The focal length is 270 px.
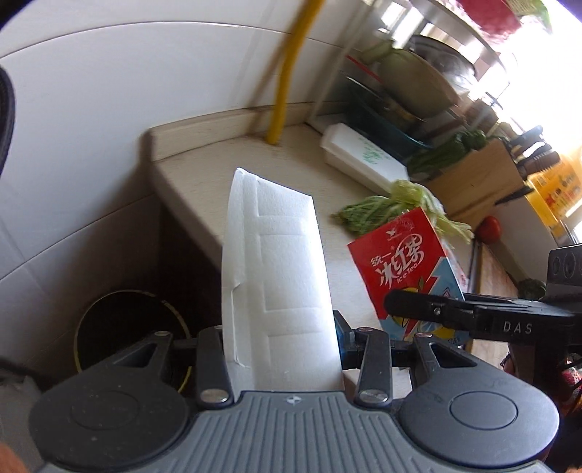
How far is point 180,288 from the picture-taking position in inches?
18.87

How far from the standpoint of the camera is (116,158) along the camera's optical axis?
247 mm

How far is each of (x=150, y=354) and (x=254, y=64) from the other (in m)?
0.347

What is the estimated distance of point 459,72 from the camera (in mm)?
350

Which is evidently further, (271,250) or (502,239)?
(502,239)

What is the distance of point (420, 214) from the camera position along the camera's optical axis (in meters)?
0.207

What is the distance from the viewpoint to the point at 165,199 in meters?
0.296

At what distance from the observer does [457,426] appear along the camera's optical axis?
0.137 feet

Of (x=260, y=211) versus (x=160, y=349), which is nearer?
(x=160, y=349)

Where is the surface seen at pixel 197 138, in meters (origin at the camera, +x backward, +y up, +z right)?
(-0.310, 0.142, -0.121)

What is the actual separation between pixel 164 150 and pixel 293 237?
0.851 feet

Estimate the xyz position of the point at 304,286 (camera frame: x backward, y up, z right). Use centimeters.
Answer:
(-9.7, -1.3, 0.4)

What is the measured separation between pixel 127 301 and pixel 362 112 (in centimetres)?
57.3

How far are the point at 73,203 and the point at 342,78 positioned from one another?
48.6 cm

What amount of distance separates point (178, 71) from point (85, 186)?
0.538ft

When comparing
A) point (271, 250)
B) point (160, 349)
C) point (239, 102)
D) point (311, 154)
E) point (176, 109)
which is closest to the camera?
point (160, 349)

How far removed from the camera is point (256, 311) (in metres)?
0.089

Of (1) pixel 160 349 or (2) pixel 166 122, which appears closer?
(1) pixel 160 349

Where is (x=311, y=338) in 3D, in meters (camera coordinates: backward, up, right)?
(-0.088, -0.030, 0.007)

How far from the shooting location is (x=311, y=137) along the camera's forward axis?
1.501 feet

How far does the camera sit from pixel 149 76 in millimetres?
198

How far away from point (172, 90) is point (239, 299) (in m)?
0.264

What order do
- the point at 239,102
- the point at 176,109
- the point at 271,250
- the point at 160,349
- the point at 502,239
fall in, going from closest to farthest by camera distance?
the point at 160,349, the point at 271,250, the point at 176,109, the point at 239,102, the point at 502,239
